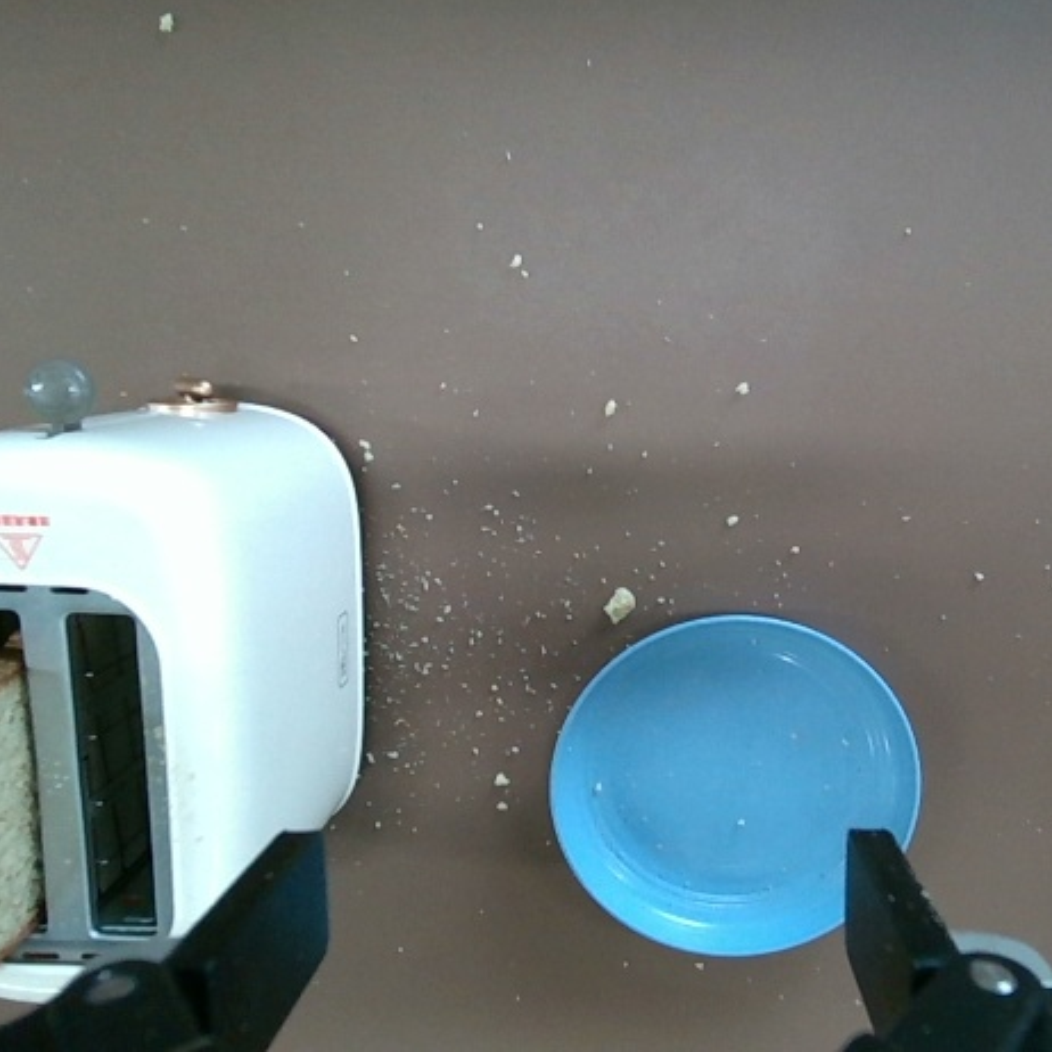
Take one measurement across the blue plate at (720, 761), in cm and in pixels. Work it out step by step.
Physical size ≈ 19.7 cm
Opposite edges: (617, 918), (846, 649)
Size in pixels = √((846 - 617)² + (918 - 649)²) = 353 px
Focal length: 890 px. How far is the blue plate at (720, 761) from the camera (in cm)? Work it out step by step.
Distance = focal length × physical size / size in pixels = 890 × 19.7 / 353 = 49.7 cm
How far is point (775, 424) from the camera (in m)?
0.459
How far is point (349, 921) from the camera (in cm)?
51.3
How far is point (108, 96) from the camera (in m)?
0.426
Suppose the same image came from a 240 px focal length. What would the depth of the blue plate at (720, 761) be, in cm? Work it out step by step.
Distance = focal length × physical size / size in pixels = 240 × 19.7 / 353 = 13.4 cm
